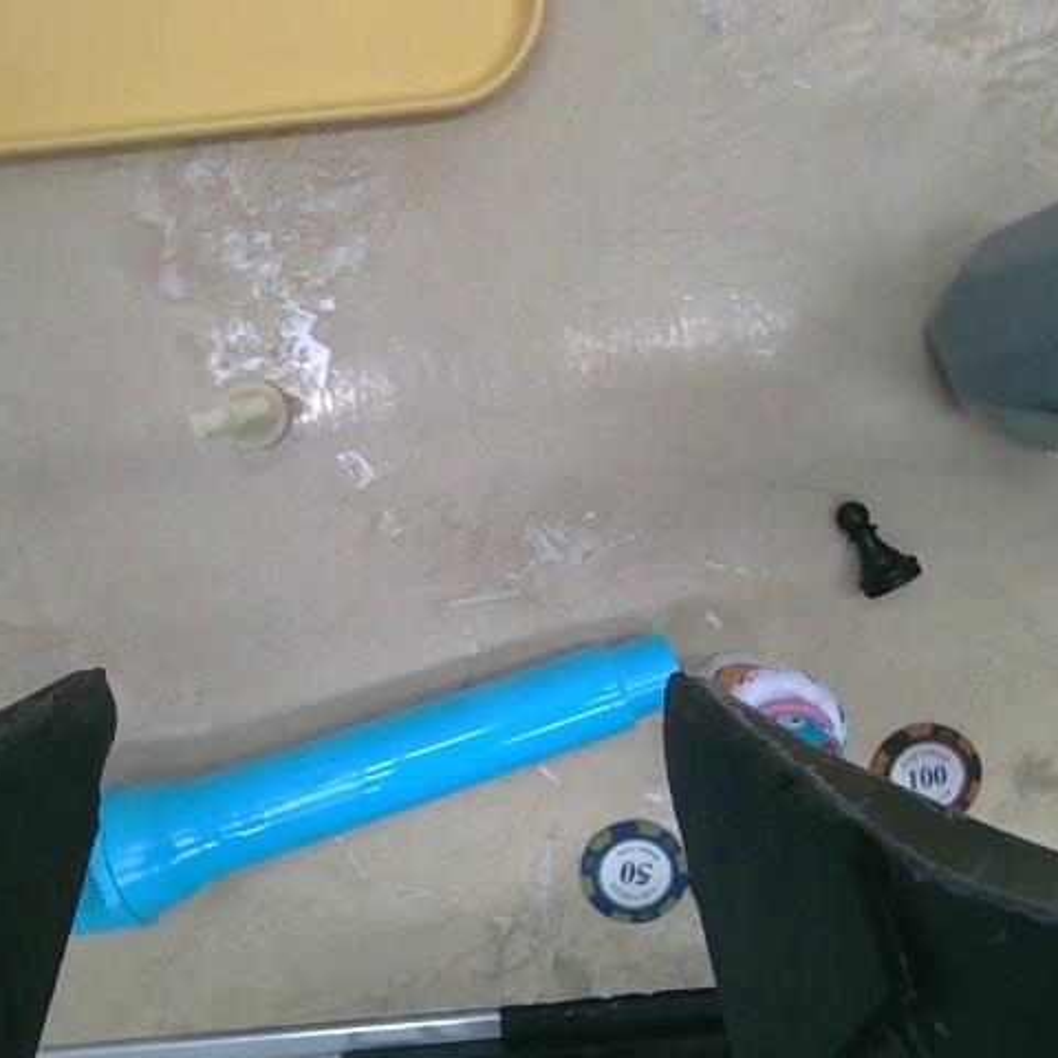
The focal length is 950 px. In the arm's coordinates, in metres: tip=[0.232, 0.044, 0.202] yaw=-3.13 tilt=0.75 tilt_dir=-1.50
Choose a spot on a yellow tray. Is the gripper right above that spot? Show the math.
Yellow tray: at (16, 76)
Where the gripper would land: (441, 556)
Gap right in the picture ≈ -0.145 m
Gap up in the picture ≈ 0.164 m
Picture right, in the arm's axes = (cos(yaw), sin(yaw)) = (cos(-3.13), sin(-3.13)) = (-1.000, -0.012)
Picture up, in the arm's axes = (-sin(yaw), cos(yaw)) = (0.012, -1.000)
Move = gap right × picture right + gap up × picture up = -0.145 × (-1.000, -0.012) + 0.164 × (0.012, -1.000) = (0.147, -0.162) m
Target = tip + move = (0.232, 0.044) + (0.147, -0.162) = (0.379, -0.118) m
Distance to move = √(0.147² + (-0.162)²) = 0.219 m
Lined up (within 0.02 m)? 0.219 ≥ 0.02, so no
